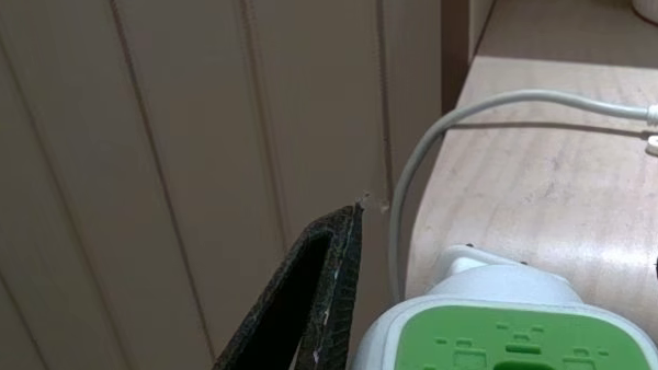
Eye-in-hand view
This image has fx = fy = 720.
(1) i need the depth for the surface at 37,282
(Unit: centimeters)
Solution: 91.0
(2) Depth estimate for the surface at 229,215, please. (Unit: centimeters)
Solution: 78.3
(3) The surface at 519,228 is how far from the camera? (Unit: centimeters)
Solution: 28.8
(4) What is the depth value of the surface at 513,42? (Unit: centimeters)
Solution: 45.7
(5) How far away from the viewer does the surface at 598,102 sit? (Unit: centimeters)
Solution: 34.6
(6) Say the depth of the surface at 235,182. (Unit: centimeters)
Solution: 75.9
